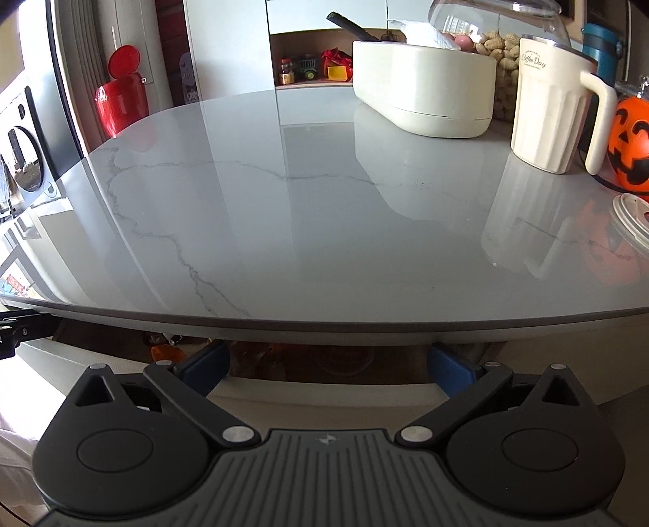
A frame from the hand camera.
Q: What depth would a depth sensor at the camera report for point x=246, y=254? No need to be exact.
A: It's roughly 17cm from the lens.
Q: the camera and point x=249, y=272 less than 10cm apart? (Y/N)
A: N.
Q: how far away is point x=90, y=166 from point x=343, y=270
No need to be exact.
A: Estimated: 47cm.
